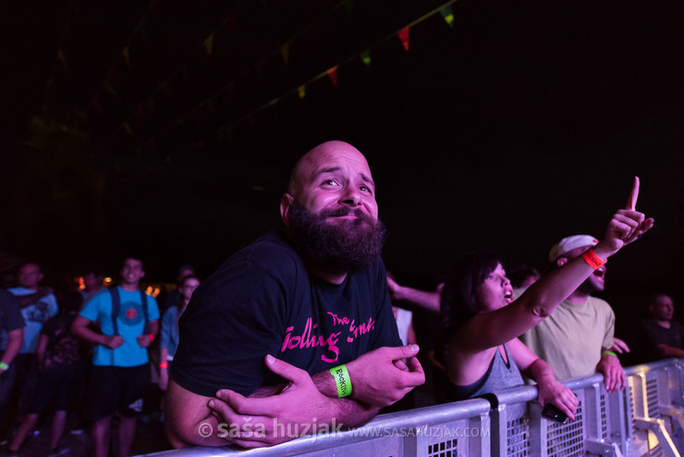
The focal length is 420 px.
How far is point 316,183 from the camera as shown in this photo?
1701 mm

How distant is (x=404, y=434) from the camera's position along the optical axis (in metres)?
1.40

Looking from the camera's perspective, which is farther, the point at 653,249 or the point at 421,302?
the point at 653,249

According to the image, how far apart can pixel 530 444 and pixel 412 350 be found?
0.88 m

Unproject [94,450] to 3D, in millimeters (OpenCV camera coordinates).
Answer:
(-2374, 2135, 4066)

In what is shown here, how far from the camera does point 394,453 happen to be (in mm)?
1389

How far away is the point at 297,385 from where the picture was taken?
46.1 inches

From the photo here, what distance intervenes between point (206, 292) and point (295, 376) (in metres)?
0.35

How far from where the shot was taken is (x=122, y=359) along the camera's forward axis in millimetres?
4070

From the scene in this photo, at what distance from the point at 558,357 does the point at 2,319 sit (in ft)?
15.2

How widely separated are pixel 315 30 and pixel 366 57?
2.30 ft

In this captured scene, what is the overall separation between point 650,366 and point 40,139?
22143mm

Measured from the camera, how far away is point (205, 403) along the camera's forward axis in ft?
3.68

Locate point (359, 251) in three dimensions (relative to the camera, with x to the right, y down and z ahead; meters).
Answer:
(0.06, 0.08, 1.53)

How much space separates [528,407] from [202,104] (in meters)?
7.36

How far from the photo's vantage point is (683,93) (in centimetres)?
974

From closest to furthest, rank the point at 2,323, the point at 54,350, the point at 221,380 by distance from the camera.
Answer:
the point at 221,380, the point at 2,323, the point at 54,350

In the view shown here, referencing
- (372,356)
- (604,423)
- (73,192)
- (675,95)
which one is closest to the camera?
(372,356)

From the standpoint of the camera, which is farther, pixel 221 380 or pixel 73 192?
pixel 73 192

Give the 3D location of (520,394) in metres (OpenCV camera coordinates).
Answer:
(0.76, 0.71, 1.81)

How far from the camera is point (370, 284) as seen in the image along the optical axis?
177 cm

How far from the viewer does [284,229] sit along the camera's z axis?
1.73 metres

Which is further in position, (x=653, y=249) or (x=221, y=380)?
(x=653, y=249)
